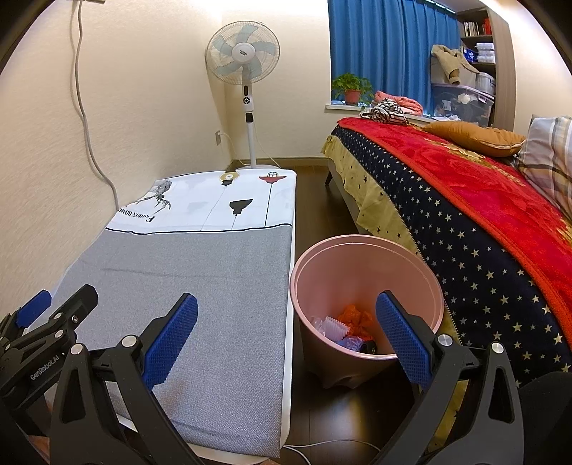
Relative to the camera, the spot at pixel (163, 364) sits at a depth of 6.4 centimeters.
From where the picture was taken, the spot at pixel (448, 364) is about 4.7 centimeters away.
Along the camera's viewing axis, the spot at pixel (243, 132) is 152.0 centimeters out.
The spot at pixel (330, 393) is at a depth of 41.3 centimeters.
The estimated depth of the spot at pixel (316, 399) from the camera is 40.5 centimeters.
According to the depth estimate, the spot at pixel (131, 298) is 27.9 centimeters from the camera.
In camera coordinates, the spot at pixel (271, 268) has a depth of 32.8 centimeters.
